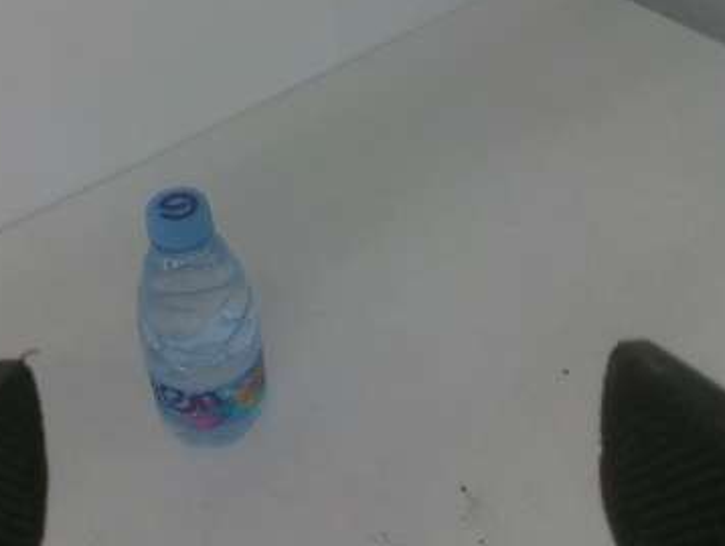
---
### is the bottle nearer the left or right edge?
left

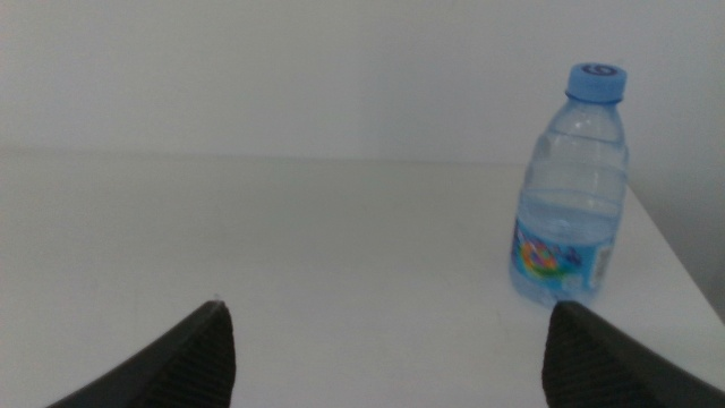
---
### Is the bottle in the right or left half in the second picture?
right

